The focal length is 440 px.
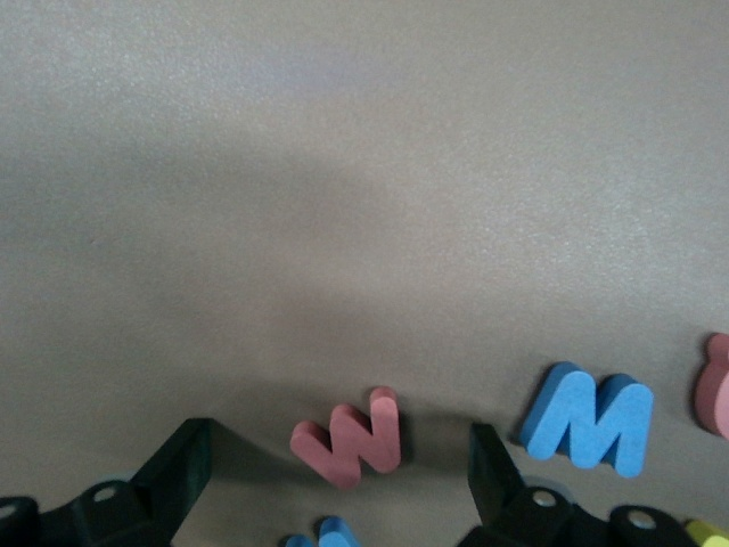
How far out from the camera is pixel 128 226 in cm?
13.3

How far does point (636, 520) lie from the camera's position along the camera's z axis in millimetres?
95

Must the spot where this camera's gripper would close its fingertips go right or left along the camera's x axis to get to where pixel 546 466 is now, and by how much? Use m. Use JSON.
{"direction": "right", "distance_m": 0.070}

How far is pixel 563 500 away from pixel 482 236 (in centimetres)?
7.4

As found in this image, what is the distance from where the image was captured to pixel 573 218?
13.5 centimetres

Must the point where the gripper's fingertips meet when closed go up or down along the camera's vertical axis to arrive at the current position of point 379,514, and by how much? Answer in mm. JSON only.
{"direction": "down", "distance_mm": 18}

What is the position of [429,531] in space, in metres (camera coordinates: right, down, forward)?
(0.021, 0.087, 0.151)

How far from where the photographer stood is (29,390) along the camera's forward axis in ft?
0.46

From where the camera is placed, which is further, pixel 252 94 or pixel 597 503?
pixel 597 503

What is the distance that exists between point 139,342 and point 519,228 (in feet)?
0.41

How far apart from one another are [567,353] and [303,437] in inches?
3.48

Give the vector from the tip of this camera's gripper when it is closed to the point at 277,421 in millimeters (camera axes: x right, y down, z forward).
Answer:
(-19, -16, -21)

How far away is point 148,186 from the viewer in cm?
13.1

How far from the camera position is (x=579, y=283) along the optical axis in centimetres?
13.8

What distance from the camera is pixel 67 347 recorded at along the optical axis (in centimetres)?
13.8

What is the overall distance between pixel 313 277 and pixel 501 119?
0.241ft

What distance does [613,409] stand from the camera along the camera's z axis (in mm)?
137

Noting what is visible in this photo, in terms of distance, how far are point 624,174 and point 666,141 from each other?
0.051ft

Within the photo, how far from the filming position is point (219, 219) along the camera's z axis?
0.13 meters

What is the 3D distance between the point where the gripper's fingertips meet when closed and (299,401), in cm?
3.3

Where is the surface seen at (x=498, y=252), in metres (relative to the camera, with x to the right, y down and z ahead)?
(0.040, -0.008, 0.136)

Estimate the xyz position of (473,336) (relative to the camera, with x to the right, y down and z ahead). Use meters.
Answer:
(0.033, 0.018, 0.140)

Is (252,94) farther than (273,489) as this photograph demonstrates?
No

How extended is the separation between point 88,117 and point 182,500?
11.5 cm
